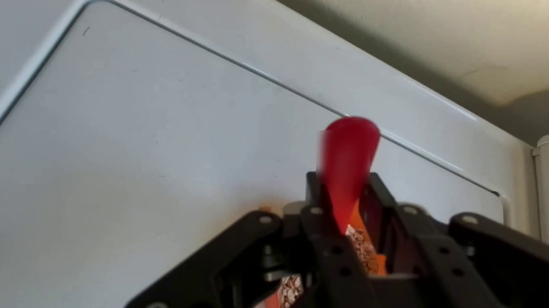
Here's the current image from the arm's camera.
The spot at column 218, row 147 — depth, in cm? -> roughly 26.5 centimeters
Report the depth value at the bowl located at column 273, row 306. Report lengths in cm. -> roughly 22.4 centimeters
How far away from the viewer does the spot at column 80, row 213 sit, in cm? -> roughly 21.4 centimeters
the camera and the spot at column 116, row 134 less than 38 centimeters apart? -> yes
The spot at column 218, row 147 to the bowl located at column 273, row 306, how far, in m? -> roughly 0.117 meters
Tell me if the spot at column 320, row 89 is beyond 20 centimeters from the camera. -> yes
